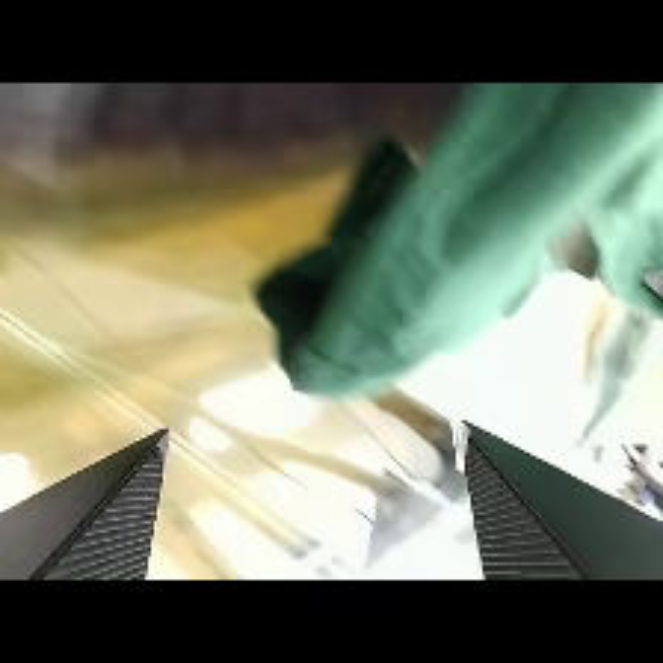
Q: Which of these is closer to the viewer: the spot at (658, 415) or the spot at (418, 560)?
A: spot at (418, 560)
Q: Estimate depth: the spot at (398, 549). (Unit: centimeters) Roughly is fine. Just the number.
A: 47
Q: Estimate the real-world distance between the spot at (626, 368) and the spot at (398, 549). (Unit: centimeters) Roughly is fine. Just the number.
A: 58
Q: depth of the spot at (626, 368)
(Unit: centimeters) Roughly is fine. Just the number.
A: 92
